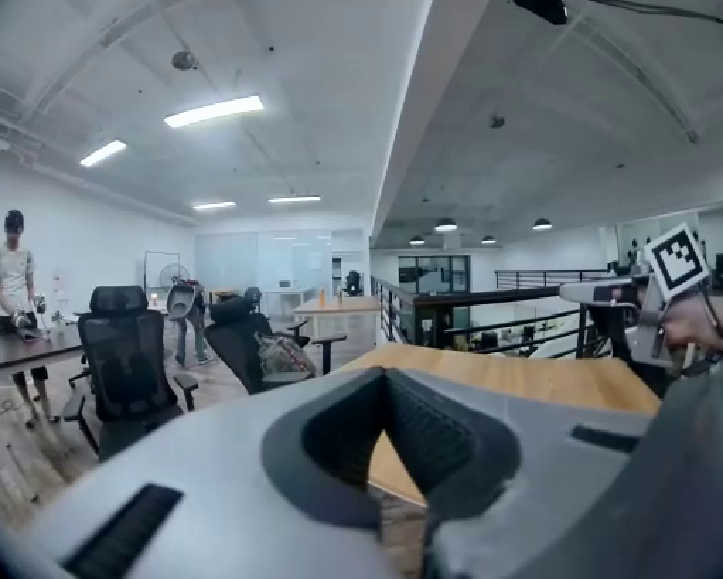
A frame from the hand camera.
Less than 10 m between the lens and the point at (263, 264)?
yes

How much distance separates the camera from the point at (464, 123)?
The depth of the point at (464, 123) is 2.52 m.

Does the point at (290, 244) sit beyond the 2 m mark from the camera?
yes

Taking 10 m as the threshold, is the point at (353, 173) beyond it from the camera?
no

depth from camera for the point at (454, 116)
The depth of the point at (454, 116) is 2.41 m.

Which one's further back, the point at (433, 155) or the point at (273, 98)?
Comparing the point at (433, 155) with the point at (273, 98), the object at greater depth is the point at (433, 155).

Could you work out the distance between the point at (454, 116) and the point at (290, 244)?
The 3D distance between the point at (454, 116) and the point at (290, 244) comes to 4.61 m.

